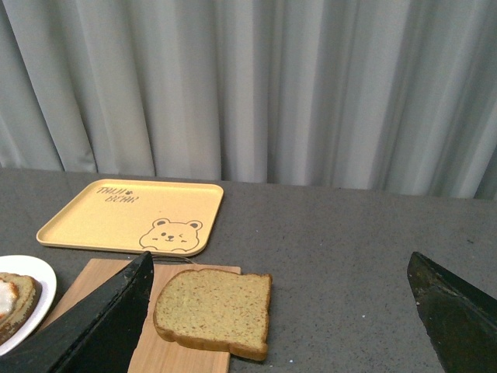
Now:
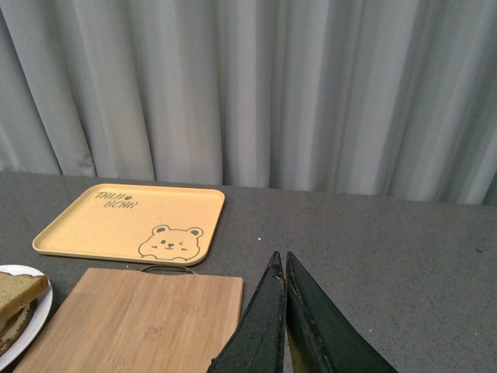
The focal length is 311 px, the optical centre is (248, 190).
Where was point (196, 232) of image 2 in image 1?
[196, 225]
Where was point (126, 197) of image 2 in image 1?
[126, 192]
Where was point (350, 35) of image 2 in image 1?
[345, 32]
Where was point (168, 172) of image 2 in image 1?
[168, 168]
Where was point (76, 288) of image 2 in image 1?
[79, 278]
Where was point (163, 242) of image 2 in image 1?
[163, 234]
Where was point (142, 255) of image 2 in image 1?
[143, 246]
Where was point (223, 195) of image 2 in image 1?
[221, 190]
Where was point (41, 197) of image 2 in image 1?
[43, 193]
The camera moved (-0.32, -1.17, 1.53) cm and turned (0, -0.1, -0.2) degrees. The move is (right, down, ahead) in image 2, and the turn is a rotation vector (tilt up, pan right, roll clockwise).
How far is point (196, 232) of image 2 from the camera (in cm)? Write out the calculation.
Same point in image 1: (196, 225)
Lens distortion: small
With the camera's turn undone = (196, 225) rotated by (0, 0.1, 0.2) degrees = (196, 225)
Parallax in y = 225 - 232 = -7 px, too small to triangulate
Depth by eye ~ 56.7 cm
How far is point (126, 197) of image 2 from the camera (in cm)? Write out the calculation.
Same point in image 1: (126, 192)
Lens distortion: small
With the camera's turn undone = (126, 192) rotated by (0, 0.1, 0.2) degrees = (127, 192)
Parallax in y = 192 - 197 = -5 px, too small to triangulate
Depth by eye ~ 67.4 cm
